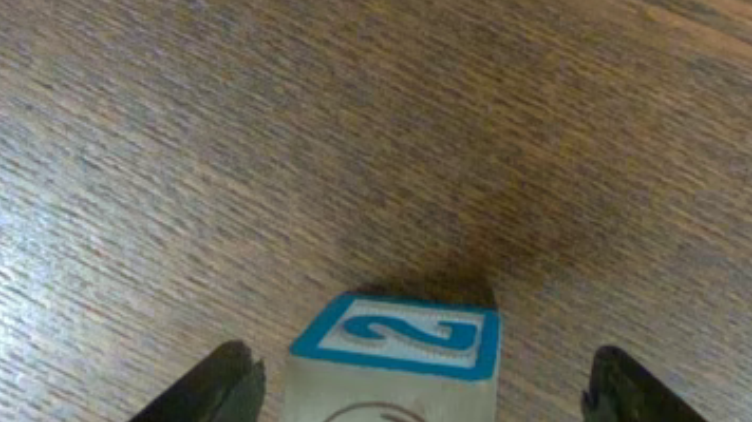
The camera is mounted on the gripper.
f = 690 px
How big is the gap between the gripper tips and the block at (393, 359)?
4 millimetres
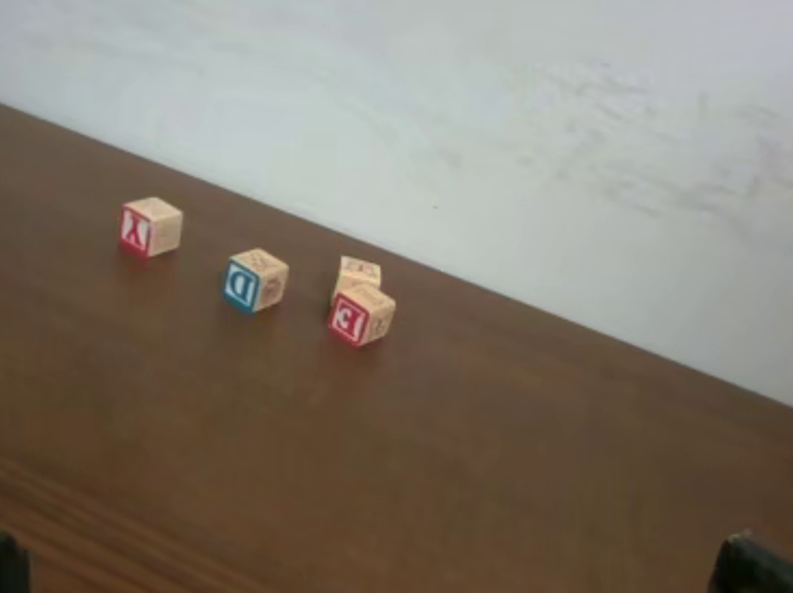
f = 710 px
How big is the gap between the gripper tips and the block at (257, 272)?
385 millimetres
